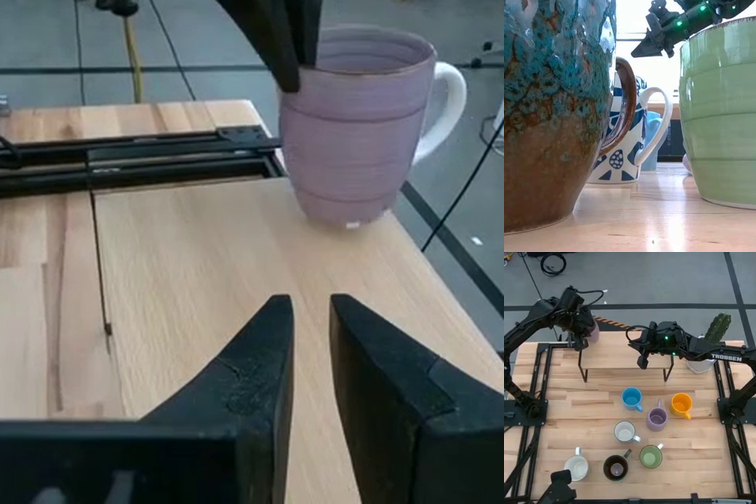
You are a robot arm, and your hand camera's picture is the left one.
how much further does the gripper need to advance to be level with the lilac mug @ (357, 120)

15.6 cm

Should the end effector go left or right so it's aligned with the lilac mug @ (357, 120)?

Right

